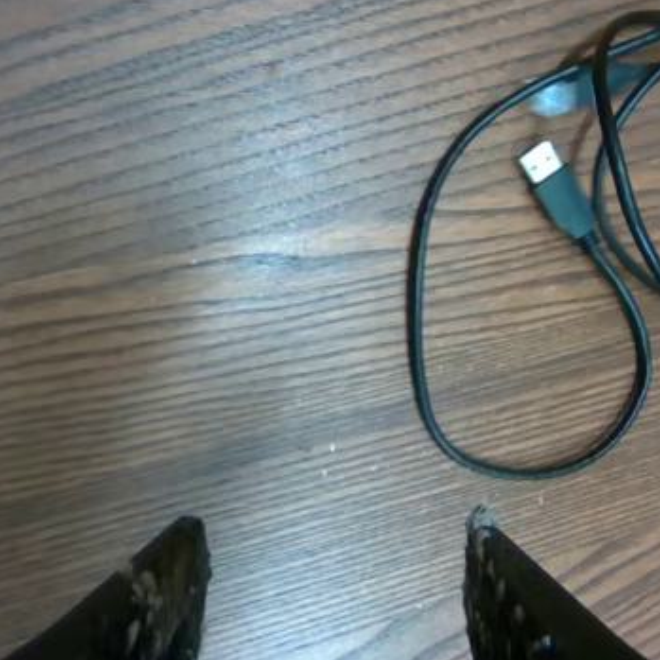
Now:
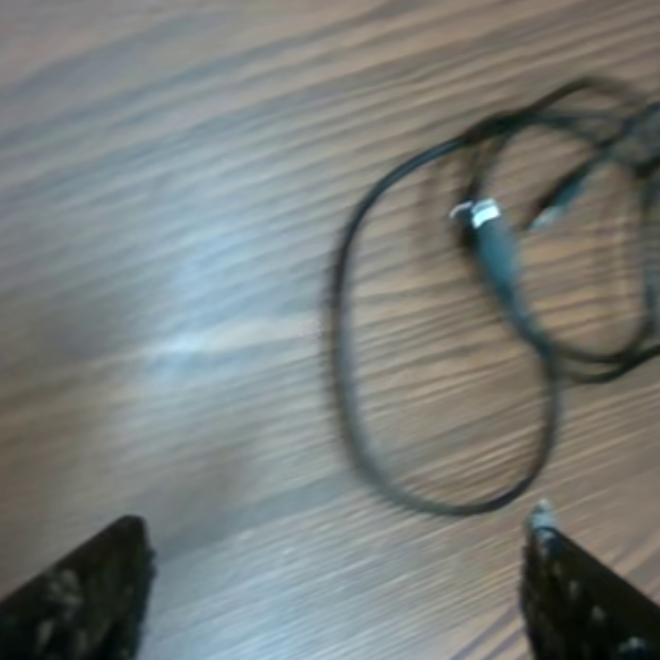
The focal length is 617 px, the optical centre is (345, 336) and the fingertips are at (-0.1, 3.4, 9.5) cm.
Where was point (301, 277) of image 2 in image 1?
[411, 182]
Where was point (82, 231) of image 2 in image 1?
[188, 117]
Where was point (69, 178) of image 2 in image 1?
[176, 58]
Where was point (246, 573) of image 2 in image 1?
[330, 486]
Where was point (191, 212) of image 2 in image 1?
[302, 104]
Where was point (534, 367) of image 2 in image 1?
[648, 302]
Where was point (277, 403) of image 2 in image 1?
[373, 315]
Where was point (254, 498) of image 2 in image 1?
[344, 409]
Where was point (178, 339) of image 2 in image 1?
[279, 238]
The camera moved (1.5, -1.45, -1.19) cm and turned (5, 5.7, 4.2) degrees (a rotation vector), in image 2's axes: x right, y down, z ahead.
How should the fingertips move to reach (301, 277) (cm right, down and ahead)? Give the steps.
In image 1: (411, 182)
Lens distortion: small
With the camera's turn undone = (411, 182) rotated by (-5, -5.7, -4.2) degrees = (340, 237)
Shift in y = 237 - 277 = -40 px
Pixels from centre = 237 - 336 = -99 px
Depth = (focal length · move down - pixels from centre · move ahead) / shift = (617 · (-1.45) - (-99) · (-1.19)) / (-40) = (-894.65 - 117.81) / (-40) = -1012.46 / (-40) = 25.3 cm
Right of the camera = (x - centre x) · depth / focal length = (301 - 345) · 25.3 / 617 = -1.8 cm
Down from the camera = (y - centre y) · depth / focal length = (277 - 336) · 25.3 / 617 = -2.4 cm
From the fingertips = (right, down, depth) - fingertips = (-1.8, -2.4, 25.3) - (-0.1, 3.4, 9.5) = (-1.7, -5.8, 15.8) cm
Would closing now pinch that exact spot? no
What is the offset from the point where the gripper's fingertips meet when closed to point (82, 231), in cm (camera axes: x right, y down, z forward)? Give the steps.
In image 1: (188, 117)
Lens distortion: small
With the camera's turn undone = (188, 117) rotated by (-5, -5.7, -4.2) degrees = (112, 184)
Shift in y = 184 - 231 = -47 px
Pixels from centre = 184 - 336 = -152 px
Depth = (focal length · move down - pixels from centre · move ahead) / shift = (617 · (-1.45) - (-152) · (-1.19)) / (-47) = (-894.65 - 180.88) / (-47) = -1075.53 / (-47) = 22.9 cm
Right of the camera = (x - centre x) · depth / focal length = (82 - 345) · 22.9 / 617 = -9.8 cm
Down from the camera = (y - centre y) · depth / focal length = (231 - 336) · 22.9 / 617 = -3.9 cm
From the fingertips = (right, down, depth) - fingertips = (-9.8, -3.9, 22.9) - (-0.1, 3.4, 9.5) = (-9.7, -7.3, 13.4) cm
Would closing now pinch that exact spot? no
